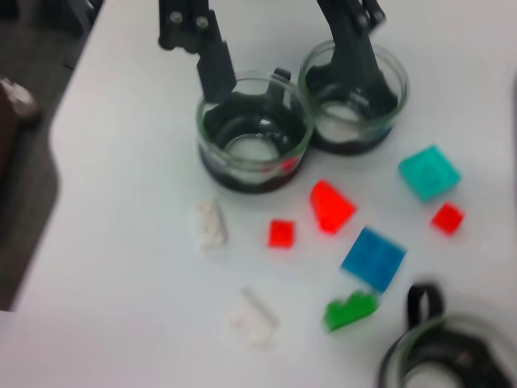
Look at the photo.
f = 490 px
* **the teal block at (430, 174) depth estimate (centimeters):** 35.5
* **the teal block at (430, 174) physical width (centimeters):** 3.6
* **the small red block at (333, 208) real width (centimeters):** 3.0
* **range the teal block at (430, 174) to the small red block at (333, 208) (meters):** 0.081
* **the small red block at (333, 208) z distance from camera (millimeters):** 331
